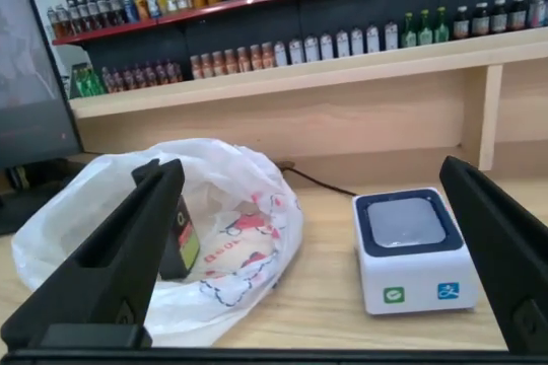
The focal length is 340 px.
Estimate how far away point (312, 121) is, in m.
0.634
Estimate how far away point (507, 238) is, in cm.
8.6
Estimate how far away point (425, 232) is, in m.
0.307
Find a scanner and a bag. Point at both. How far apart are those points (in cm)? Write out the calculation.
Scanner: pixel (412, 248), depth: about 29.4 cm
Bag: pixel (242, 244), depth: about 44.5 cm
Offset across the image: about 17.3 cm
Depth offset = 44.5 - 29.4 = 15.1 cm
Distance = sqrt(offset across the image^2 + depth offset^2) = sqrt(17.3^2 + 15.1^2) = 23.0 cm
